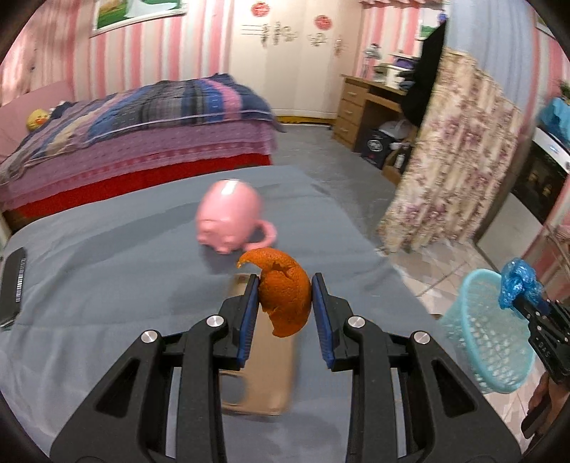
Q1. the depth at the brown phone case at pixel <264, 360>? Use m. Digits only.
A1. 0.181

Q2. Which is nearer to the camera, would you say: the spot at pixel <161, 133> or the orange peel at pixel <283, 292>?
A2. orange peel at pixel <283, 292>

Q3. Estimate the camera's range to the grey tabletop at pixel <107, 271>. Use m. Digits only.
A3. 0.221

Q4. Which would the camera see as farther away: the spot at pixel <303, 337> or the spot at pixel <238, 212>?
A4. spot at pixel <238, 212>

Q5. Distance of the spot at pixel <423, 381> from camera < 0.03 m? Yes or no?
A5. no

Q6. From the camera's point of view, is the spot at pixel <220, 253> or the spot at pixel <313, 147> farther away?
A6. spot at pixel <313, 147>

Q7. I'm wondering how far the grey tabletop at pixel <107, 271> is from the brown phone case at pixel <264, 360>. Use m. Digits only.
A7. 0.232

